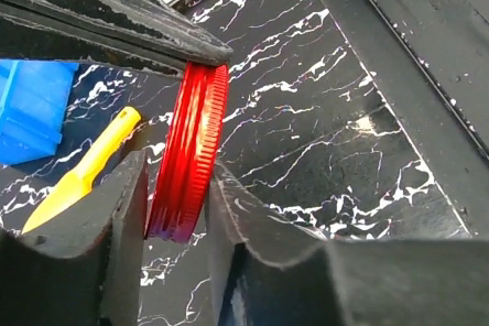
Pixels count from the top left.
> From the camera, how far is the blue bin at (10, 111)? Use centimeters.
60.8 centimeters
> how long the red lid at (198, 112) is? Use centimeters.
5.3 centimeters
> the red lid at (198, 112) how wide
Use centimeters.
1.4 centimeters
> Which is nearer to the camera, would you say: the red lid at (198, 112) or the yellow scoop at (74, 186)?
the red lid
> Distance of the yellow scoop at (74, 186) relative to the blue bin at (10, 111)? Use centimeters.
15.7 centimeters
